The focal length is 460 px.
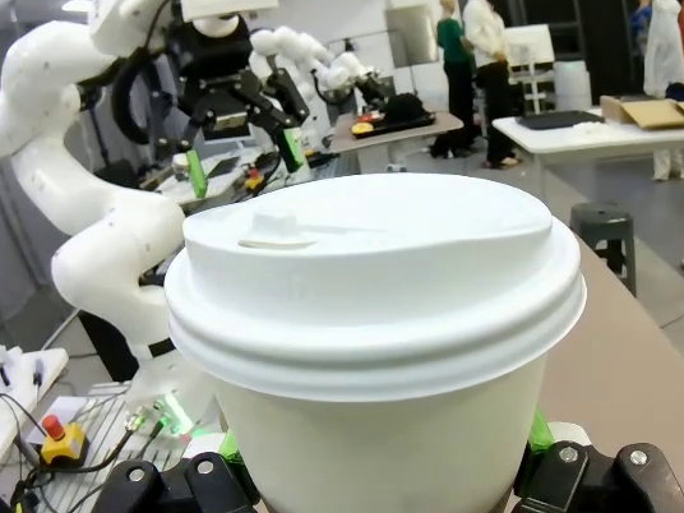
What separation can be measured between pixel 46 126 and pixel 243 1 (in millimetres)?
530

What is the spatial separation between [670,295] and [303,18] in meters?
5.466

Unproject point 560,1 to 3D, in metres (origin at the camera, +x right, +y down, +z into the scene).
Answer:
(2.860, -3.432, 5.070)

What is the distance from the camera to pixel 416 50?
577.8cm

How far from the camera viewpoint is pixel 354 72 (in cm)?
211.3

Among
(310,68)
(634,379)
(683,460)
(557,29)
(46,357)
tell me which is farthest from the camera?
(557,29)

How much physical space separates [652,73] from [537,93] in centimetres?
183.9

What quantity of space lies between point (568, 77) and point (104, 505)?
4774 mm

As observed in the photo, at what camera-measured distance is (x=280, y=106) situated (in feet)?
1.458

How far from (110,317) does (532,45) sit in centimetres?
486.3

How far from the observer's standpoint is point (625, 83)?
5.380 m

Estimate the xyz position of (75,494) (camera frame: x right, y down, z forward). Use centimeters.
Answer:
(-49.0, 42.4, 66.8)

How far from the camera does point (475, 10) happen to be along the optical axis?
141.43 inches

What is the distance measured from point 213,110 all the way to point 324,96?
188.2 cm

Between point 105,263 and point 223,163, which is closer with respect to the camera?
point 105,263

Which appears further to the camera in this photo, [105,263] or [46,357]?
[46,357]

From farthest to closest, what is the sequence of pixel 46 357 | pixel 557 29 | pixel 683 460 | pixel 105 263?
pixel 557 29 > pixel 46 357 > pixel 105 263 > pixel 683 460

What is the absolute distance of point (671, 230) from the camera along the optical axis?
238.4 cm

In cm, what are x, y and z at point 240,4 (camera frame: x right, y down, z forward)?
(-8.4, -20.3, 33.2)

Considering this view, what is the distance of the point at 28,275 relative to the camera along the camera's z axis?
3335 millimetres

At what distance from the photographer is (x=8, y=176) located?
311.3 centimetres

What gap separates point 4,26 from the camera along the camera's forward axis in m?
3.001

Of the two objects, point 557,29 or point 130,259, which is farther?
point 557,29
